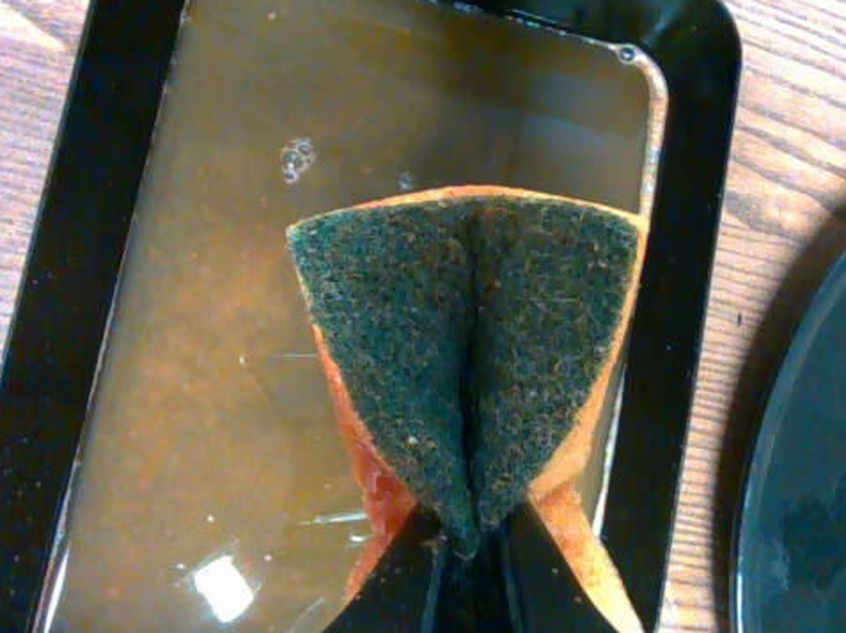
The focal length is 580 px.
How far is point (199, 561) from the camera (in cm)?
18.1
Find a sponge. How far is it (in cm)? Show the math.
Position in the image: (469, 281)
Opposite edges: (460, 554), (468, 187)
Apparent size = sqrt((468 - 460)^2 + (554 - 187)^2) = 367 px
Physical size ≈ 5.6 cm
Distance from the camera = focal length * physical size / apparent size = 580 * 5.6 / 367 = 8.9 cm
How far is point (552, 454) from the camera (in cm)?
8.1
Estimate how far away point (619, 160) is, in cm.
21.0
